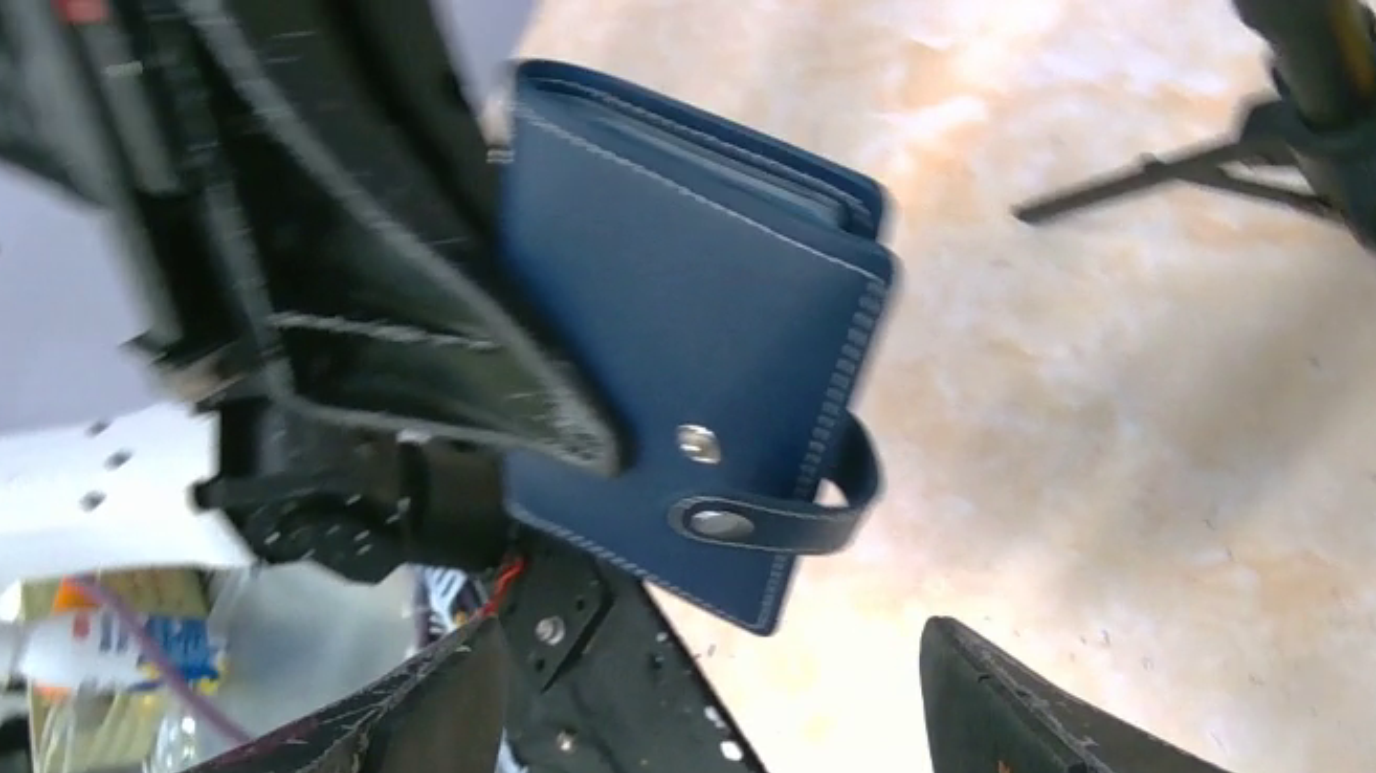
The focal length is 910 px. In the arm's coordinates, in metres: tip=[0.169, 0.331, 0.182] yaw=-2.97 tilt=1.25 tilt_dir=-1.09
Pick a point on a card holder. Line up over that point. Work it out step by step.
Card holder: pixel (690, 336)
Spot straight below the gripper: (1104, 686)
Gap right in the picture ≈ -0.005 m
Gap up in the picture ≈ 0.054 m
Picture right, in the arm's axes = (cos(yaw), sin(yaw)) = (cos(-2.97), sin(-2.97)) = (-0.985, -0.171)
Picture up, in the arm's axes = (-sin(yaw), cos(yaw)) = (0.171, -0.985)
Move = gap right · picture right + gap up · picture up = -0.005 · (-0.985, -0.171) + 0.054 · (0.171, -0.985) = (0.014, -0.052) m
New position = tip + move = (0.169, 0.331) + (0.014, -0.052) = (0.183, 0.279) m
Length of the move = √(0.014² + (-0.052)²) = 0.054 m
Lined up before the move (within 0.02 m)? 0.054 ≥ 0.02, so no
